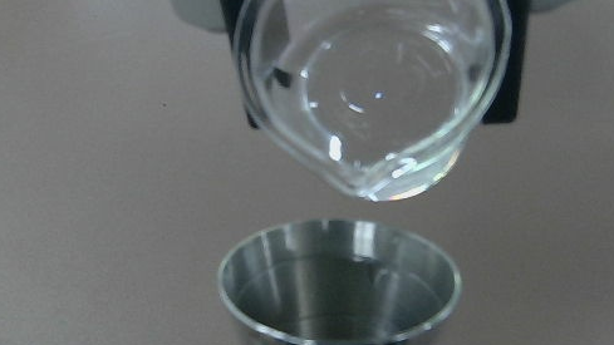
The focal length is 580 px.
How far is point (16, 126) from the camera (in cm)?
45.9
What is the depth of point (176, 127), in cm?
44.2
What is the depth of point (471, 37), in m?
0.124
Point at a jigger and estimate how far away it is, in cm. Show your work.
Position in the image: (337, 304)
Edge pixels: (240, 335), (432, 335)
Size in pixels = 432 - 240 = 192 px
True size: about 4.6 cm
Distance = focal length * true size / size in pixels = 580 * 4.6 / 192 = 13.9 cm
